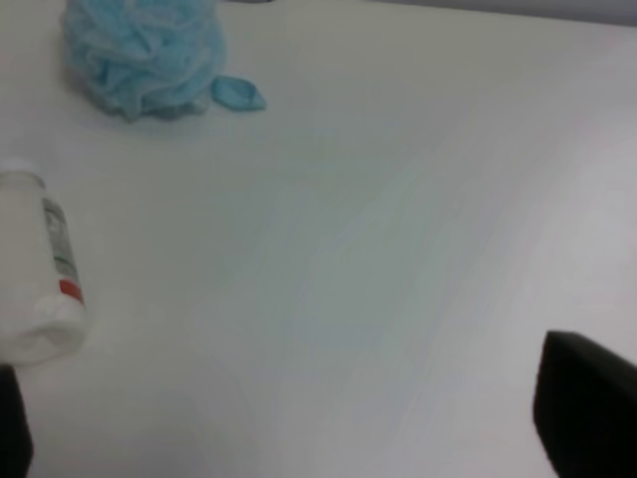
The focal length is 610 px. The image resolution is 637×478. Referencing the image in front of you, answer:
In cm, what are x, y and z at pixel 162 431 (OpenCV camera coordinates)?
(-9.6, 10.7, 36.6)

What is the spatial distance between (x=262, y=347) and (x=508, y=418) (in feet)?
0.52

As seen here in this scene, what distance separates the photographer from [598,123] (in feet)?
1.73

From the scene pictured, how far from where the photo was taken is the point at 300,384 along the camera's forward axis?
38.4cm

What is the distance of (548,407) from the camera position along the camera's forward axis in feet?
0.38

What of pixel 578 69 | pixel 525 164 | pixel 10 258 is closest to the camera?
pixel 10 258

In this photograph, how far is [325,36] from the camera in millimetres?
586

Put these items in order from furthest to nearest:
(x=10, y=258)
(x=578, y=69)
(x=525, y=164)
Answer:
(x=578, y=69) → (x=525, y=164) → (x=10, y=258)

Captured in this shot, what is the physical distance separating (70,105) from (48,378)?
9.82 inches

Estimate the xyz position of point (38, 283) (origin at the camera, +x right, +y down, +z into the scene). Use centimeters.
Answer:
(-17.2, 1.9, 37.0)

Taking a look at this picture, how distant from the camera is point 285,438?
0.36m

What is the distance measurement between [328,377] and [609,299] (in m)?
0.20

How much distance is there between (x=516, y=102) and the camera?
0.54 metres

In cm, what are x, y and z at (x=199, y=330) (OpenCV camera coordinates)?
(-8.3, 5.2, 40.4)

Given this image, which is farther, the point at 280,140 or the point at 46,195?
the point at 280,140

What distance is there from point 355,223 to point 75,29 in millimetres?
250

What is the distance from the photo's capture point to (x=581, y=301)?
426 millimetres

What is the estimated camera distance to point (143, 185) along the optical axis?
474 mm

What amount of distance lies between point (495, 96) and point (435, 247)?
0.590 feet

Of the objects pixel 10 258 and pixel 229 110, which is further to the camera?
pixel 229 110

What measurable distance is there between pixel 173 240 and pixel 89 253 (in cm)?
5.9

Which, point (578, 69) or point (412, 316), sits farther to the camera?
point (578, 69)

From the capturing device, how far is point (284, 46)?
57.5cm
